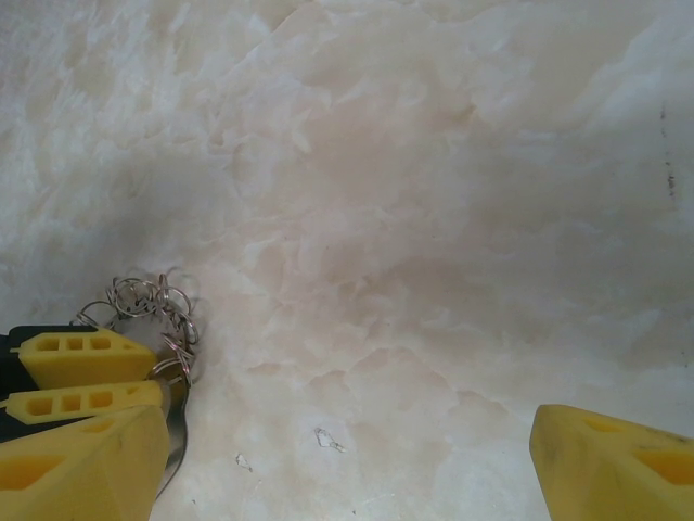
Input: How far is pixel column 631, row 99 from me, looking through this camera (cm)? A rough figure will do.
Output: ~15 cm
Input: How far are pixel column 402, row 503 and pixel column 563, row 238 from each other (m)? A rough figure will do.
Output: ~0.12 m
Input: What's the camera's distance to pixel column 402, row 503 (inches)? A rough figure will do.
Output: ~7 in
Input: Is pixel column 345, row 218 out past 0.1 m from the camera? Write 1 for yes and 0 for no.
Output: 1
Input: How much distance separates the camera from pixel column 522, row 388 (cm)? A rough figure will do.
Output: ~15 cm
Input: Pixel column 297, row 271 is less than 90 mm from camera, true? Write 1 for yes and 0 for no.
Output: 0
